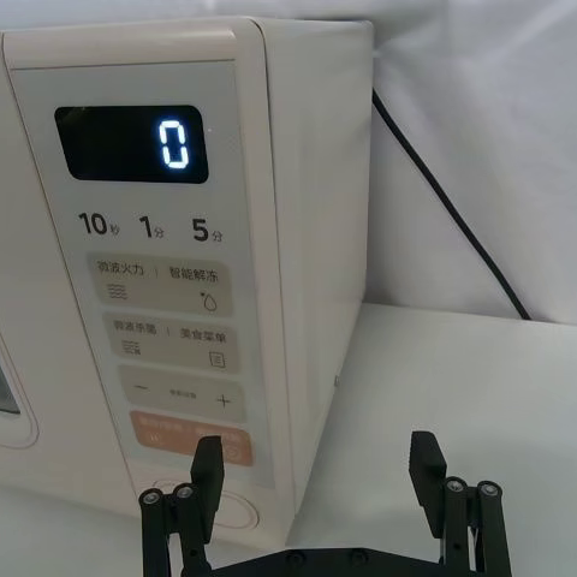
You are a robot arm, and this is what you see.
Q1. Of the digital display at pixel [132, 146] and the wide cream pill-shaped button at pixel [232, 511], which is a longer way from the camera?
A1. wide cream pill-shaped button

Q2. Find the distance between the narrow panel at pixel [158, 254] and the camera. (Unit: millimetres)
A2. 172

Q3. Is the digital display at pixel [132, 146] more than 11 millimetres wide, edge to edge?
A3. yes

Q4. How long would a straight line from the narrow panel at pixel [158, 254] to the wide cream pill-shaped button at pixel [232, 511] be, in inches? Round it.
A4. 6

